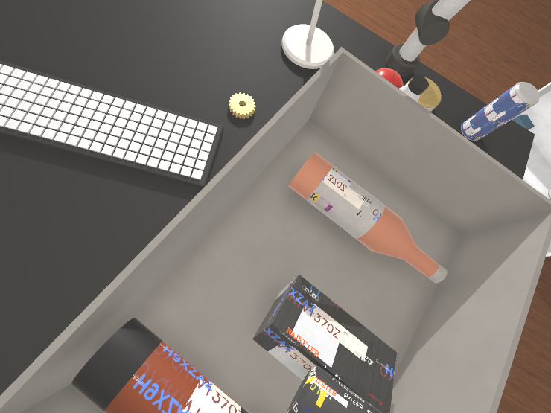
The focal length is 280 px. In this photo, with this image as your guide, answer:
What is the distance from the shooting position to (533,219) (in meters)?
0.44

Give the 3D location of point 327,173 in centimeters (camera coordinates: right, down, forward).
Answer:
(8.5, -5.5, 46.5)

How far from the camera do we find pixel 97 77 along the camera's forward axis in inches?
20.60

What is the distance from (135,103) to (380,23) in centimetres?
179.9

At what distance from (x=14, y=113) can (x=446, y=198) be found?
29.89 inches

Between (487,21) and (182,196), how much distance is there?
8.317ft

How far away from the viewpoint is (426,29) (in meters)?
0.58

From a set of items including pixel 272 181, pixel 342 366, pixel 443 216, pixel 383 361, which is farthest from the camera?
pixel 443 216

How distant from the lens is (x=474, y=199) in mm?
487

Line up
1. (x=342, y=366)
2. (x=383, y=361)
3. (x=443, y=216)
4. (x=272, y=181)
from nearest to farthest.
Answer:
(x=342, y=366) < (x=383, y=361) < (x=272, y=181) < (x=443, y=216)

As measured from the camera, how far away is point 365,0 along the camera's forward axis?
1.79 meters

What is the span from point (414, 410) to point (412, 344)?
0.11 m

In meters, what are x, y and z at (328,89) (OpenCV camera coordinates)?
(0.093, -0.206, 0.501)

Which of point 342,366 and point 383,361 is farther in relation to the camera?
point 383,361

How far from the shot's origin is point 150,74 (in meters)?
0.55

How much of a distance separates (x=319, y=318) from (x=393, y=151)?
323mm

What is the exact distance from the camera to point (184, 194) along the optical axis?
48.4cm

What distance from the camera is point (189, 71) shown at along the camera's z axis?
0.57m

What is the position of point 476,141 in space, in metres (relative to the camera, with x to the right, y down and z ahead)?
(0.469, -0.153, 0.670)

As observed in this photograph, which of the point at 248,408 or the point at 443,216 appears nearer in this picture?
the point at 248,408

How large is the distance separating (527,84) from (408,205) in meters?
0.32

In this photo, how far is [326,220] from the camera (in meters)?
0.52
